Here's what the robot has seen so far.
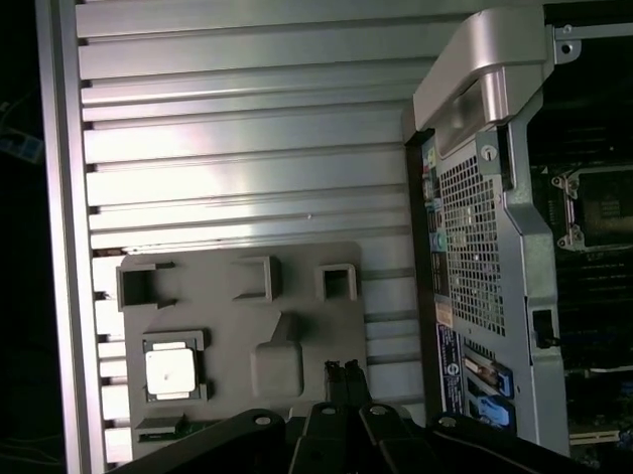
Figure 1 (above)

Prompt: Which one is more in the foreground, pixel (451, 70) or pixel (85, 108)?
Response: pixel (451, 70)

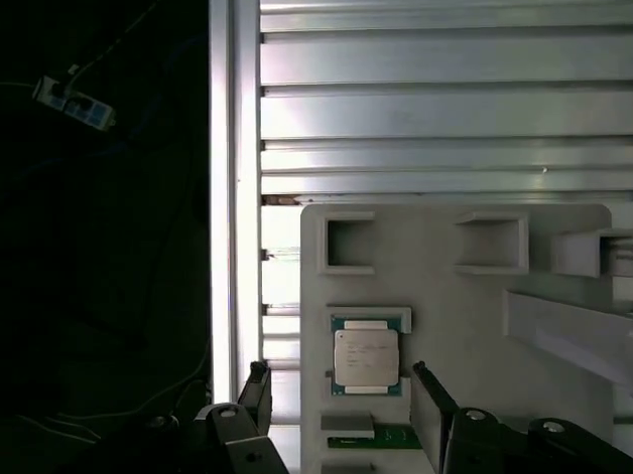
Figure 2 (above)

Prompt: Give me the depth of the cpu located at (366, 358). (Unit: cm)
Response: ~26.4 centimetres

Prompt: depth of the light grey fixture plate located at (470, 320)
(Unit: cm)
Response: ~27.7 centimetres

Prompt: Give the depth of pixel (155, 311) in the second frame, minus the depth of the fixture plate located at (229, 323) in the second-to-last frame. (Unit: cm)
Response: 75.5 centimetres

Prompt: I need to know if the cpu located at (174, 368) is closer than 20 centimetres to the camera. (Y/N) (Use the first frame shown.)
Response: N

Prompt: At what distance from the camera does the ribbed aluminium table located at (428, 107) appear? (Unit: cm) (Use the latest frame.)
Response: ~28.9 centimetres

